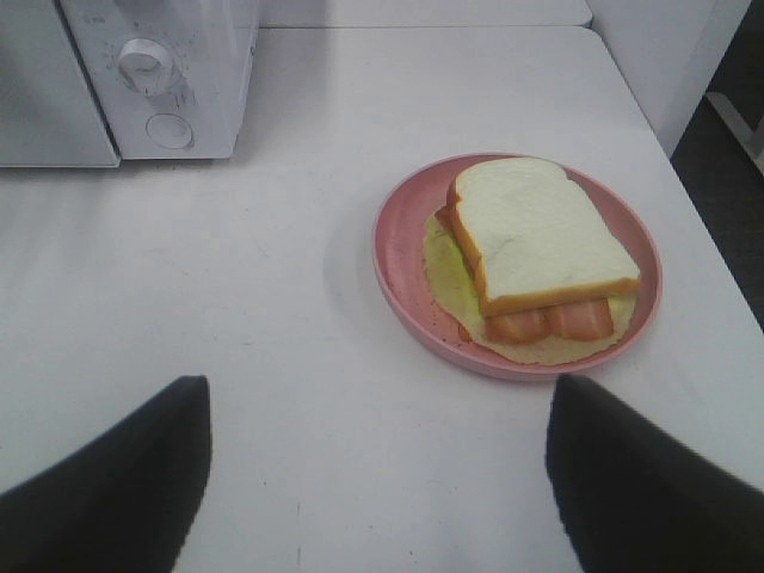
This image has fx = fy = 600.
Prompt: To grab the pink plate at pixel (399, 227), do I steer left or right? Reply in plain English.
Response: Going by the photo, right.

Prompt: State the gripper-frame displacement from the fingertips to the knob at pixel (149, 72). Reply in plain English.
Response: It's 0.157 m left, 0.048 m up and 0.349 m forward.

Prompt: Tell me how far into the scene the round button at pixel (168, 130) sits, measured from the camera. Reply in plain English.
Response: The round button at pixel (168, 130) sits about 0.484 m away.

